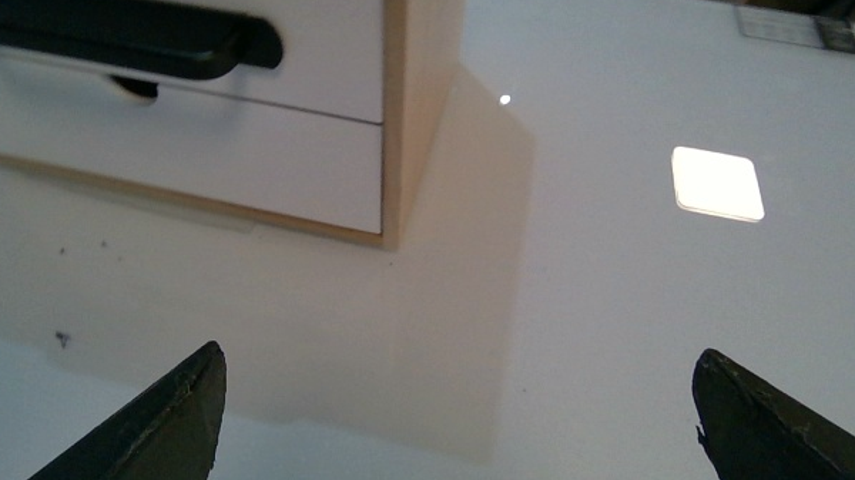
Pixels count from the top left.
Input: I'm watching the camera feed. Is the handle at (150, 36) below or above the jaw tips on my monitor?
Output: above
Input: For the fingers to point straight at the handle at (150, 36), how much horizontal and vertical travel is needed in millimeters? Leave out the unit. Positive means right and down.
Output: [-139, -17]
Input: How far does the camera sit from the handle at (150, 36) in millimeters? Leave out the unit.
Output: 280
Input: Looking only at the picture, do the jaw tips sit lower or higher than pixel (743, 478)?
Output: higher
